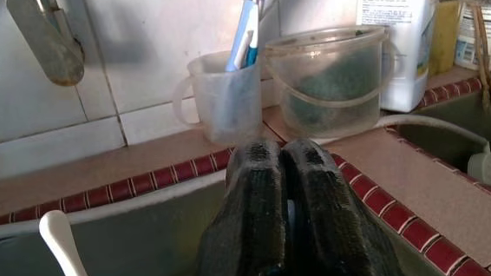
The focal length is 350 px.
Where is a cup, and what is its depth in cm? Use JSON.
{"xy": [227, 97], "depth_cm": 32.0}
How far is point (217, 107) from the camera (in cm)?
32.5
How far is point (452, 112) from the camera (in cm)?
43.0
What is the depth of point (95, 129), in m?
0.35
